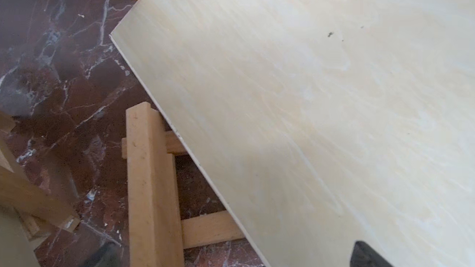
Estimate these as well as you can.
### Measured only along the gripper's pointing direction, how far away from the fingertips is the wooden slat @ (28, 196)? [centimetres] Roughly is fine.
9 centimeters

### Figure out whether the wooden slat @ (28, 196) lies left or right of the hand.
left

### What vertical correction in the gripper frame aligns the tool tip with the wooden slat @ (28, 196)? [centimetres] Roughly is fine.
6 centimeters down

